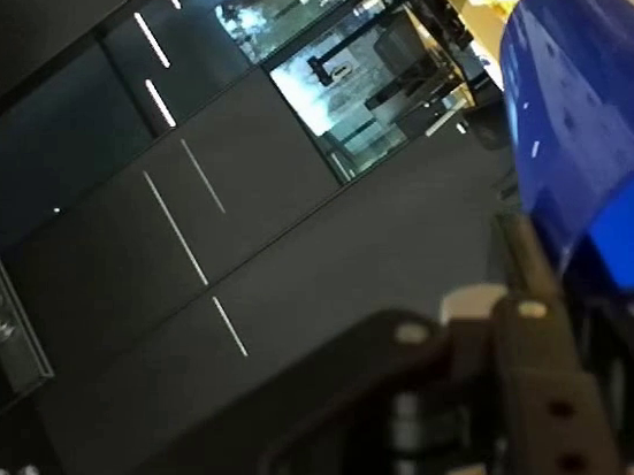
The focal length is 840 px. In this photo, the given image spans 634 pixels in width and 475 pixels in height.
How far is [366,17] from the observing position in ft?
19.031

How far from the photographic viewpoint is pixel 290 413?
10.4cm

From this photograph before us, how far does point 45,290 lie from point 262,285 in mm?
1416

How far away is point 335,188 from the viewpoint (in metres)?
5.579

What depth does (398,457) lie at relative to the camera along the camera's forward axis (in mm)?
124

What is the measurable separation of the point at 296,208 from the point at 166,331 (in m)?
1.157

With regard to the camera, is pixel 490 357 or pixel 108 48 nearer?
pixel 490 357

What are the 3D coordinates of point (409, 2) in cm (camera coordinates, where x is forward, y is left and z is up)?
(538.1, -59.9, 153.0)

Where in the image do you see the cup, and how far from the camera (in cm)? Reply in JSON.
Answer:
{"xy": [631, 55], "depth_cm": 15.8}

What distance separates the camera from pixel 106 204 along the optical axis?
224.30 inches

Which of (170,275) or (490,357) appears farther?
(170,275)

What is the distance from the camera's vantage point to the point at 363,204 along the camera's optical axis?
18.311 feet

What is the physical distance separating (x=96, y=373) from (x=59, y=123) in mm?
1660

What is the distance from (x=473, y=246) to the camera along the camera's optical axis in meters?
5.536

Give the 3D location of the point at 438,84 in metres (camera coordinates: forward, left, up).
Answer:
(5.528, -0.814, 1.022)

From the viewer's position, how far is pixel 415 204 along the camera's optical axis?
555.9 cm

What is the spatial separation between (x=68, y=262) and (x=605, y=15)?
18.967 ft
